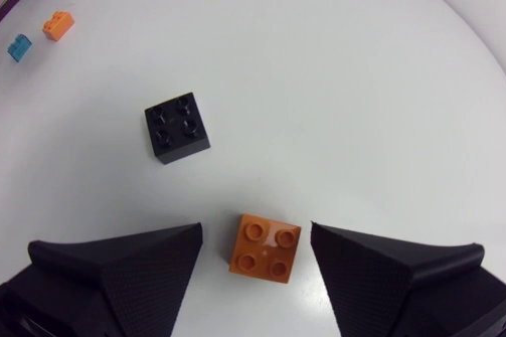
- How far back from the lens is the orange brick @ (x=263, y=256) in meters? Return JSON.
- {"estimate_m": 0.109}
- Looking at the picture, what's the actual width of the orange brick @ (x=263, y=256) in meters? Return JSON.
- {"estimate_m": 0.031}
